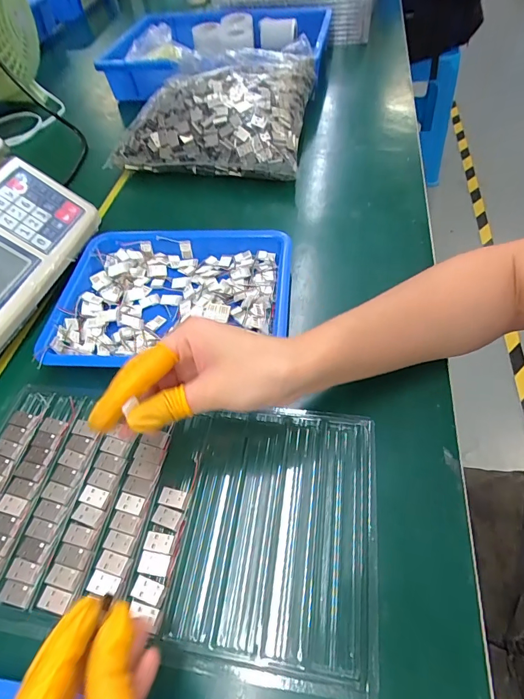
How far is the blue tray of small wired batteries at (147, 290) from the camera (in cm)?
37.6
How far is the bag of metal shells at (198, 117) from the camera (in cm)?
53.6
